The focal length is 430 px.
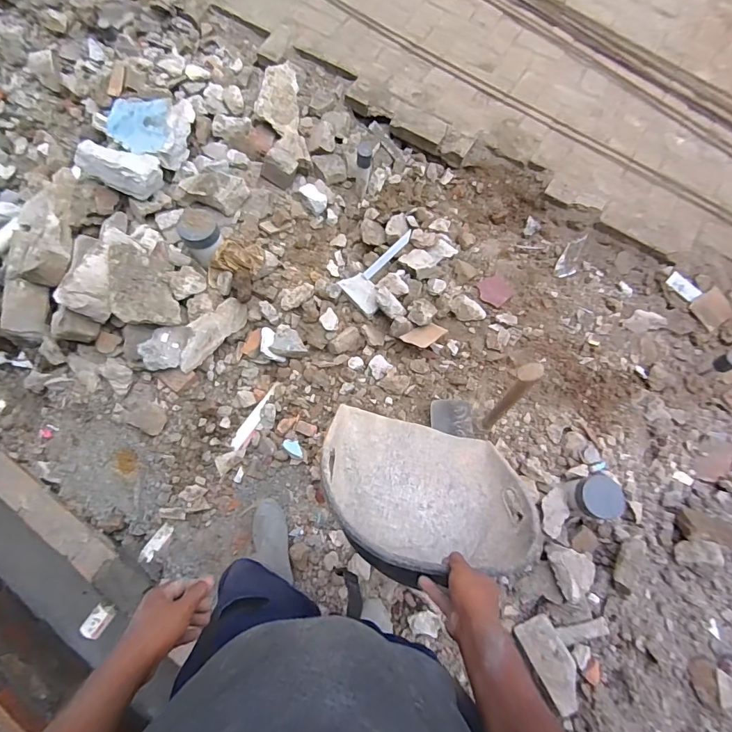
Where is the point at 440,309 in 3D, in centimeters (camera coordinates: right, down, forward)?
(26.1, -19.8, 151.8)

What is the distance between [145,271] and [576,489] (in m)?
1.48

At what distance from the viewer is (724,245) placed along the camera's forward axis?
1586 millimetres

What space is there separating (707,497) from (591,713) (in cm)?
77.5

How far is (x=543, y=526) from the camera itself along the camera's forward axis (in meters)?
1.29

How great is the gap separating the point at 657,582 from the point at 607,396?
574 mm

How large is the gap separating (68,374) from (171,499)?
55.3 cm

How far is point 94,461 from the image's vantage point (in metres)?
1.36

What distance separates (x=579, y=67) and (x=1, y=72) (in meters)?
2.40

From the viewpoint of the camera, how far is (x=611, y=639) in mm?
1233

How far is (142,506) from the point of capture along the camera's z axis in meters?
1.33

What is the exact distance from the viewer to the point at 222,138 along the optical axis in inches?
63.38

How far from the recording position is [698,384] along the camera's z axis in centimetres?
152.8

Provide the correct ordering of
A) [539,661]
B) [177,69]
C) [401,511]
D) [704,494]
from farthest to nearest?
[177,69], [704,494], [539,661], [401,511]

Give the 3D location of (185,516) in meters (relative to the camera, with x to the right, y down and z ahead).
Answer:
(-0.562, 0.468, 1.335)

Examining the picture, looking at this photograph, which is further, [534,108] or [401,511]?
[534,108]

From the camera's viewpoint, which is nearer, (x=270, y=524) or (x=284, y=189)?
(x=270, y=524)

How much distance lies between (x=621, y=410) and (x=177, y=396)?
1494 mm

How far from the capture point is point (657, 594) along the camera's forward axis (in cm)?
128.2

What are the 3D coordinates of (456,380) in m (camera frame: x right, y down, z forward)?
(0.306, 0.050, 1.456)

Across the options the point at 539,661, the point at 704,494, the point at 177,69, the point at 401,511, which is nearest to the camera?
the point at 401,511

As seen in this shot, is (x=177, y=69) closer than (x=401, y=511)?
No

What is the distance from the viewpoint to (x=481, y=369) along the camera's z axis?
4.828 ft
